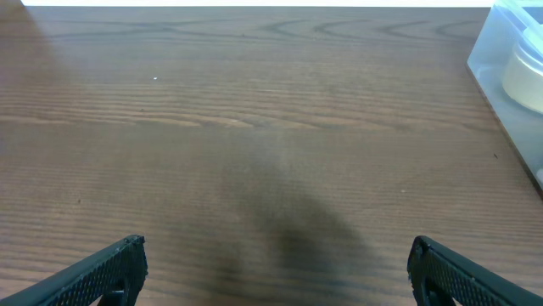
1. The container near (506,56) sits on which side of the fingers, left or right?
Right, I think.
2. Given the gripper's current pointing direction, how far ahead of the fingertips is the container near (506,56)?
Still 0.275 m.
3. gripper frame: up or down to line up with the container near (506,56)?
Shift up.
